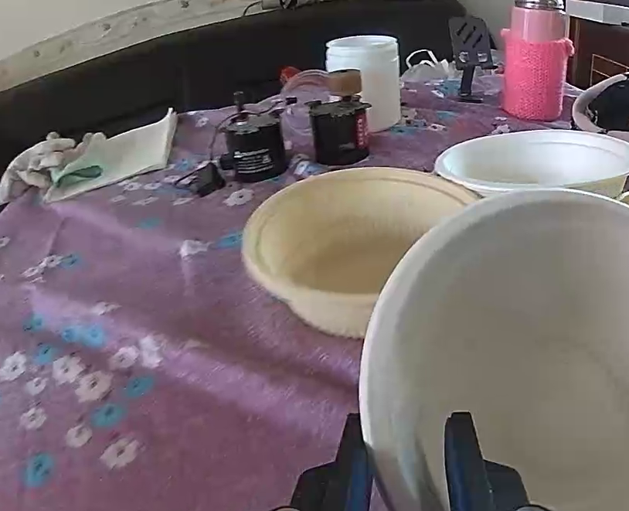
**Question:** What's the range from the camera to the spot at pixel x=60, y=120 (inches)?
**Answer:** 55.5 in.

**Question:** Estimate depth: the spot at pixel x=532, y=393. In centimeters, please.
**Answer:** 13.7 cm.

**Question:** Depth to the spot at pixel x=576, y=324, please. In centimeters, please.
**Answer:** 14.3 cm.

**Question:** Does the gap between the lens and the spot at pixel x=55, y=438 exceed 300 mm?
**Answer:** No.

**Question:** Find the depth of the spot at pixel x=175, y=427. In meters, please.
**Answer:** 0.226 m.

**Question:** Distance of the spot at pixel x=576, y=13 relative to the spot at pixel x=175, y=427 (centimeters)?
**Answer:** 152.9 cm.

